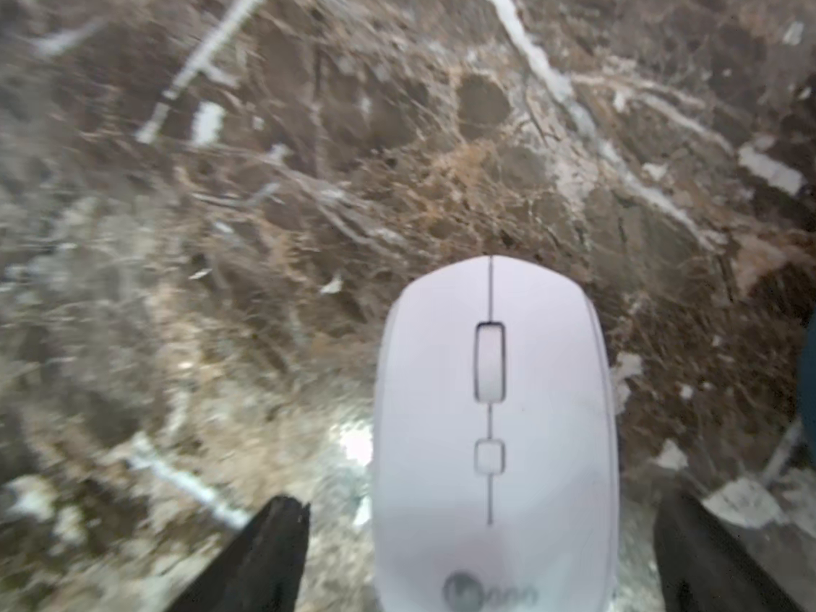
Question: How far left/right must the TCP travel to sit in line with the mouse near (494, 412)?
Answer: 0.004 m right

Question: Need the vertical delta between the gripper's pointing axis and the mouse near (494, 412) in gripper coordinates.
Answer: 0.009 m up

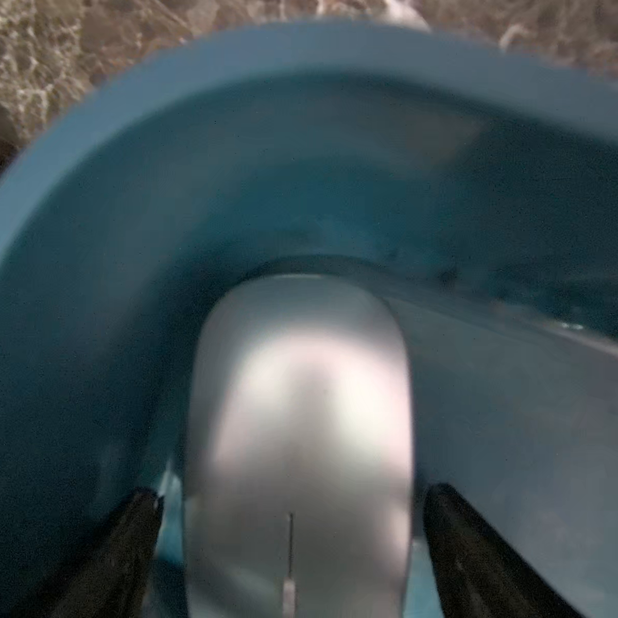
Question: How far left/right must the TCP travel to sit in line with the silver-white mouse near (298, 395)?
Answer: 0.002 m right

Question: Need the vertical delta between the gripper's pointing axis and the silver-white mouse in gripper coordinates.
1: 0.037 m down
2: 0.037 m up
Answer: 2: 0.037 m up

